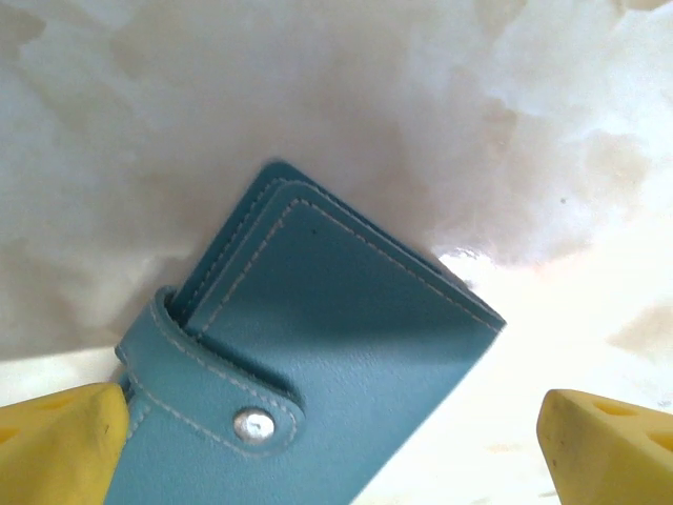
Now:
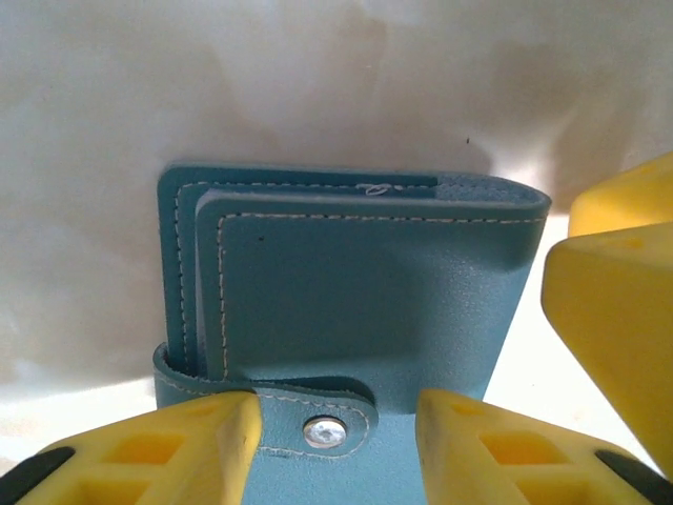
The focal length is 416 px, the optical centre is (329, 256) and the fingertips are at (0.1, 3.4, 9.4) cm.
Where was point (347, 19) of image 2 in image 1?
[491, 109]
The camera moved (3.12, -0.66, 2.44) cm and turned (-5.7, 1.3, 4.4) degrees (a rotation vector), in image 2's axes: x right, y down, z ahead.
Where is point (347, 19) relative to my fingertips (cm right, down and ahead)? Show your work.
In image 1: (491, 109)
Lens distortion: small
Without the rotation = (491, 109) rotated by (5.7, -1.3, -4.4) degrees = (473, 50)
Shift in x = 473 − 347 = 126 px
Pixels from centre = 473 − 329 = 144 px
Depth = (focal length × move right − pixels from centre × move ahead) / shift = (416 × 3.12 − 144 × 2.44) / 126 = (1297.92 − 351.36) / 126 = 946.56 / 126 = 7.5 cm
Right of the camera = (x − centre x) × depth / focal length = (347 − 329) × 7.5 / 416 = 0.3 cm
Down from the camera = (y − centre y) × depth / focal length = (19 − 256) × 7.5 / 416 = -4.3 cm
From the fingertips = (right, down, depth) − fingertips = (0.3, -4.3, 7.5) − (0.1, 3.4, 9.4) = (0.2, -7.7, -1.9) cm
Would the fingertips close on that exact spot? no
